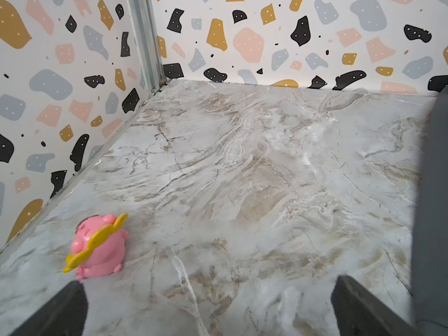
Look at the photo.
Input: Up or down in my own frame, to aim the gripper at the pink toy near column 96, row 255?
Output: You'd move down.
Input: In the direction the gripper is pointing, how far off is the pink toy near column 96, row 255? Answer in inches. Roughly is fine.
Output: 3 inches or so.
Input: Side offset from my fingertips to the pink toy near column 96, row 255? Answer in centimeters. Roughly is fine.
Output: That's 8 centimeters to the left.
